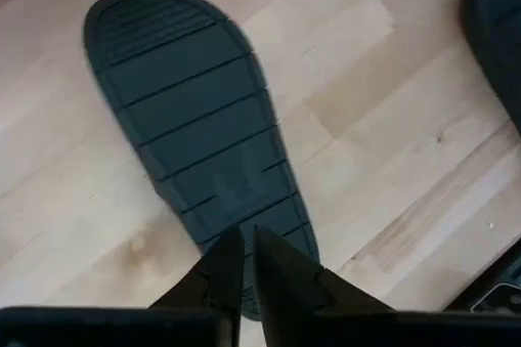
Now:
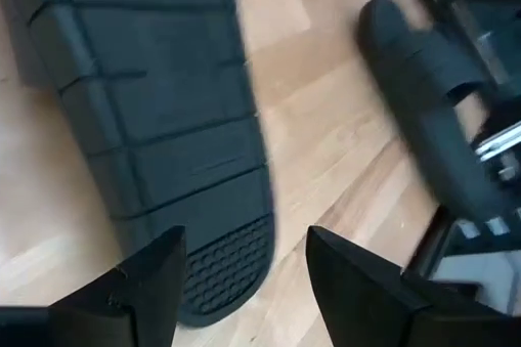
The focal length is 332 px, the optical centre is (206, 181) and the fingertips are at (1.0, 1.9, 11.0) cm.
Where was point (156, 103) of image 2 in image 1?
[222, 210]
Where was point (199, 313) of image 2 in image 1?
[255, 313]
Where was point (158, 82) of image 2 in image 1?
[223, 197]
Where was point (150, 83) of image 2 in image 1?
[218, 200]
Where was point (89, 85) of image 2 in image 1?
[186, 214]
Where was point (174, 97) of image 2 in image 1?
[232, 202]
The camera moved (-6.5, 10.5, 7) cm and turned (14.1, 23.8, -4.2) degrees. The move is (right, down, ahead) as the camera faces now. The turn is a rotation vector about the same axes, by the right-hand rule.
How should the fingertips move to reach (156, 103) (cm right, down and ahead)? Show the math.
Same point in image 1: (222, 210)
Lens distortion: small
Corrected for the turn = (222, 210) rotated by (-14.1, -23.8, 4.2) degrees = (68, 298)
Disparity in y = 298 − 103 = 195 px
Pixels from centre = 298 − 181 = 117 px
Depth = (focal length × move down − pixels from centre × move ahead) / disparity = (332 × 10.5 − 117 × 7) / 195 = (3486 − 819) / 195 = 2667 / 195 = 13.7 cm
Right of the camera = (x − centre x) × depth / focal length = (156 − 206) × 13.7 / 332 = -2.1 cm
Down from the camera = (y − centre y) × depth / focal length = (103 − 181) × 13.7 / 332 = -3.2 cm
Offset = (right, down, depth) − fingertips = (-2.1, -3.2, 13.7) − (1.0, 1.9, 11.0) = (-3.1, -5.1, 2.7) cm
Between the fingers? no
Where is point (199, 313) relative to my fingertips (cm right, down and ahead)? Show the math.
Same point in image 1: (255, 313)
Lens distortion: small
Corrected for the turn = (255, 313) rotated by (-14.1, -23.8, 4.2) degrees = (95, 427)
Disparity in y = 427 − 313 = 114 px
Pixels from centre = 427 − 181 = 246 px
Depth = (focal length × move down − pixels from centre × move ahead) / disparity = (332 × 10.5 − 246 × 7) / 114 = (3486 − 1722) / 114 = 1764 / 114 = 15.5 cm
Right of the camera = (x − centre x) × depth / focal length = (199 − 206) × 15.5 / 332 = -0.3 cm
Down from the camera = (y − centre y) × depth / focal length = (313 − 181) × 15.5 / 332 = 6.2 cm
Offset = (right, down, depth) − fingertips = (-0.3, 6.2, 15.5) − (1.0, 1.9, 11.0) = (-1.3, 4.3, 4.5) cm
Between the fingers? no
